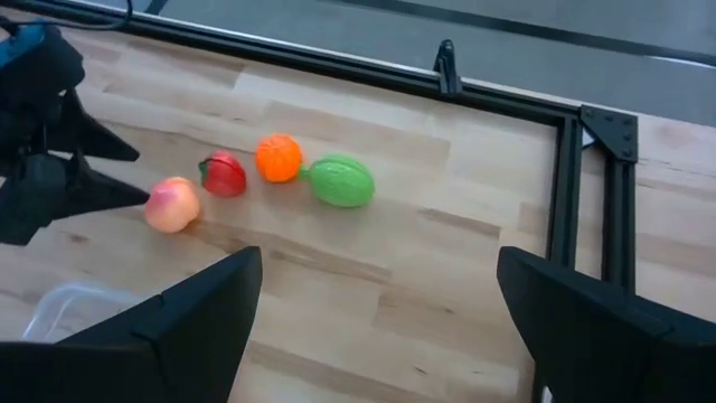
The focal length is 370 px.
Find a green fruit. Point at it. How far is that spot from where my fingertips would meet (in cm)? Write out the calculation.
Where the fingertips would meet: at (391, 262), depth ≈ 10.9 cm
Green fruit: at (341, 180), depth ≈ 36.4 cm
Forward = object depth − fingertip depth = 36.4 − 10.9 = 25.5 cm
Right of the fingertips ≈ -2.5 cm
Down from the fingertips ≈ -3.8 cm
Straight-line distance = √(forward² + right² + down²) = √(25.5² + (-2.5)² + (-3.8)²) = 25.9 cm
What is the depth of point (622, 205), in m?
0.376
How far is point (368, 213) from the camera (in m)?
0.392
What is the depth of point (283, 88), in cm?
45.8
